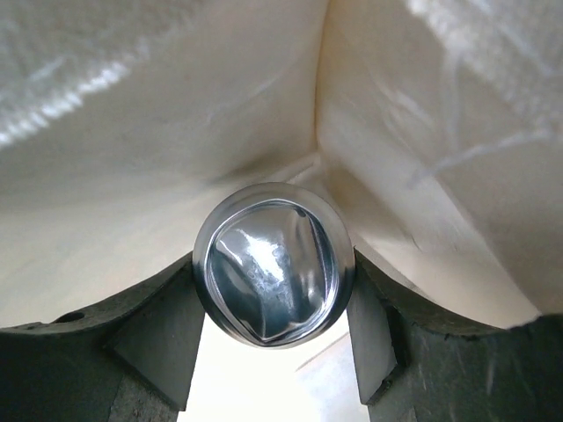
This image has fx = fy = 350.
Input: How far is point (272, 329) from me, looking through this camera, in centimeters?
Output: Its depth is about 11.3 cm.
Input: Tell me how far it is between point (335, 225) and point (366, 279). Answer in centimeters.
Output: Around 2.2 cm.
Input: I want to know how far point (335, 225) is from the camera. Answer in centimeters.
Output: The depth is 11.7 cm.
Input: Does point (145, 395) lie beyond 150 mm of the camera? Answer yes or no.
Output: No.
